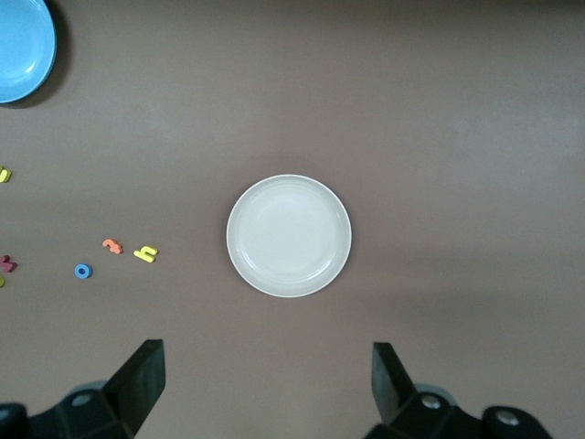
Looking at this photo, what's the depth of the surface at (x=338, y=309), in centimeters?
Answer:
60.0 centimeters.
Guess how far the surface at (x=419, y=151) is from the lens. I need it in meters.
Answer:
0.565 meters.
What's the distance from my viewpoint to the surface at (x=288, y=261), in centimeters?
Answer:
58.9 centimeters.
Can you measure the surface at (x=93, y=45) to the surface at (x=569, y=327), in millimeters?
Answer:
911 millimeters.
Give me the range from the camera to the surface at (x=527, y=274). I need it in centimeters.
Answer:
58.5 centimeters.
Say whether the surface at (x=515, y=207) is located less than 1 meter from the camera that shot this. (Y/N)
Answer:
Y.
